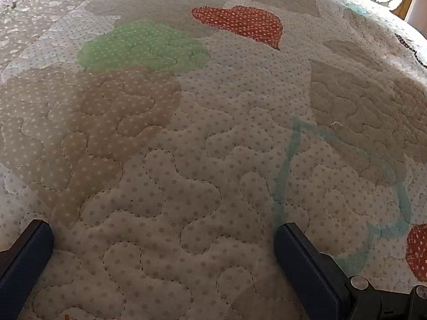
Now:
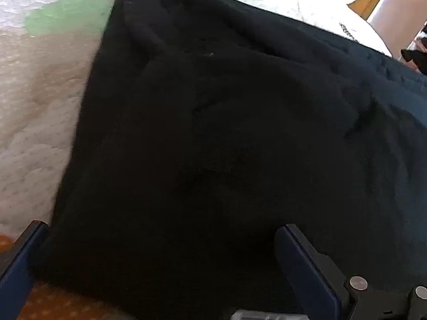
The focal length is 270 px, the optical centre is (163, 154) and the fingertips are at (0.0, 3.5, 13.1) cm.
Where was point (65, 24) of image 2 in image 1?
[127, 58]
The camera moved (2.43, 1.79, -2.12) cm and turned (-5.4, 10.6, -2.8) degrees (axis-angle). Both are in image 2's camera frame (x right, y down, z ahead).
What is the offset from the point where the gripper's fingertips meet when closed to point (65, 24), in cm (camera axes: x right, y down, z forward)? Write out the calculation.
Same point in image 1: (127, 58)
Lens distortion: too large to triangulate
Depth by eye ≈ 18.6 cm
Right of the camera ≈ -7.8 cm
Down from the camera ≈ -10.3 cm
From the fingertips = (right, down, depth) - fingertips = (-7.8, -10.3, 18.6) - (0.0, 3.5, 13.1) = (-7.8, -13.8, 5.5) cm
Between the fingers? no
